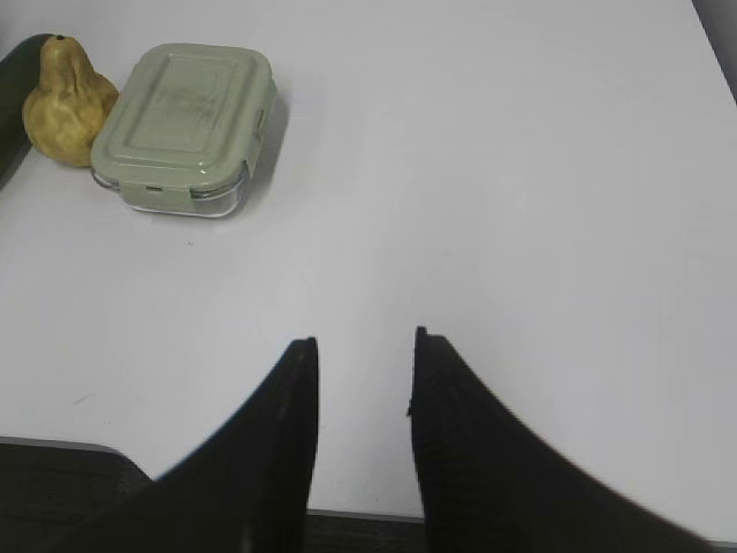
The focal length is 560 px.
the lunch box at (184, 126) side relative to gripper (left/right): Left
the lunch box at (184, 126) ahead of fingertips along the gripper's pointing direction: 29 cm
